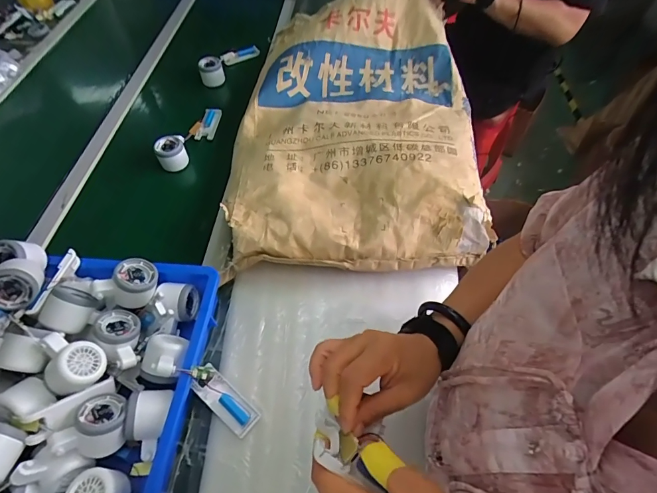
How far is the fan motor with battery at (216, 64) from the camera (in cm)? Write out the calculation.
Edges: (198, 68), (259, 53)
Real size ≈ 17.0 cm
Apparent size = sqrt((259 - 198)^2 + (68 - 53)^2) = 63 px
Focal length ≈ 380 px
Distance = focal length * real size / apparent size = 380 * 17.0 / 63 = 102.5 cm
